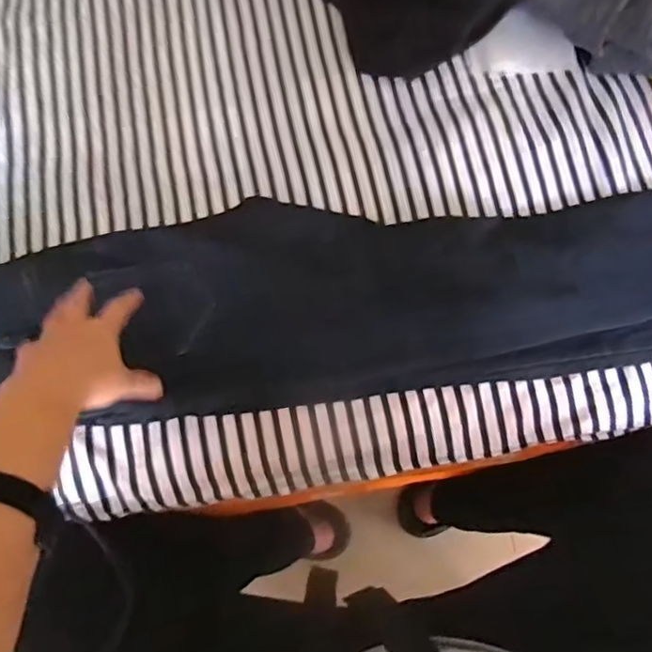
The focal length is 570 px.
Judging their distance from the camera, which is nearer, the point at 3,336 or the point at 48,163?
the point at 3,336

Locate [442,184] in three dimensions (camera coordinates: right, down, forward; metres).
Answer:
(0.136, -0.168, 0.664)

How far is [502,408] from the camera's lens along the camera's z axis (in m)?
0.60

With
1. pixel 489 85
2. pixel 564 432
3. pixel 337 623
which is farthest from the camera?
pixel 489 85

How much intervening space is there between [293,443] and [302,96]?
1.398 ft

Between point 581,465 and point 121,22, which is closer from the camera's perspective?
point 581,465

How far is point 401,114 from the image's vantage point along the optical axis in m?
0.69

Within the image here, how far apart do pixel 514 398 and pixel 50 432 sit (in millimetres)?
442

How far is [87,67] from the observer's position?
74.1 cm

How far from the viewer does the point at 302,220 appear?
2.173ft

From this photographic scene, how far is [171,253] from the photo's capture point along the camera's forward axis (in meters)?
0.65

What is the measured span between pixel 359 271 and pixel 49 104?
0.47 m

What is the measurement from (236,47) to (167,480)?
1.778 ft

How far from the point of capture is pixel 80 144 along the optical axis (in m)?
0.71

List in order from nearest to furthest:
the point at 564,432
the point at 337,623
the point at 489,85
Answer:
the point at 337,623, the point at 564,432, the point at 489,85

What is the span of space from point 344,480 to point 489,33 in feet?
1.88

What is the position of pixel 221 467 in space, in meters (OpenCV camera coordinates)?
(-0.110, 0.146, 0.601)

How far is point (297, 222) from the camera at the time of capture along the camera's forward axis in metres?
0.66

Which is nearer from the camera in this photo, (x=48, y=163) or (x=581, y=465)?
(x=581, y=465)

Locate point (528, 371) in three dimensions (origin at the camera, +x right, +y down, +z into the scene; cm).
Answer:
(21.4, 4.7, 60.5)

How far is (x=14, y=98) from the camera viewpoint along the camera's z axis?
730 mm

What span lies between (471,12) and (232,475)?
609 millimetres

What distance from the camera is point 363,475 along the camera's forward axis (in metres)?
0.61
